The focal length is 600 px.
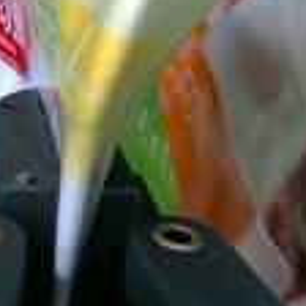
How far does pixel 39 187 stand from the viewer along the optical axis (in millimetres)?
78

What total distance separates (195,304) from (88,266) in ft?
0.07

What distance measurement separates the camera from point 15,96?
106 millimetres

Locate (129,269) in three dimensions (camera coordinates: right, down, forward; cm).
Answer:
(-0.3, 1.4, 7.4)

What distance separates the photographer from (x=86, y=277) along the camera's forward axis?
0.08 metres

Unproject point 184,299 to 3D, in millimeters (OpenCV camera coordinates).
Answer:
(3, 15, 65)

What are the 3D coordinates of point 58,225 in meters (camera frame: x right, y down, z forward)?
(-0.012, 0.009, 0.078)

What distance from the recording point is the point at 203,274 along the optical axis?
2.74 inches

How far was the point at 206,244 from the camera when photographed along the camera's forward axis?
75 mm

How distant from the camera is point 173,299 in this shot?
0.213 ft

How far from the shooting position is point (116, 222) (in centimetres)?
8.0

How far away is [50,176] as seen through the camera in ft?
0.27

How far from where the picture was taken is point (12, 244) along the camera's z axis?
69 millimetres
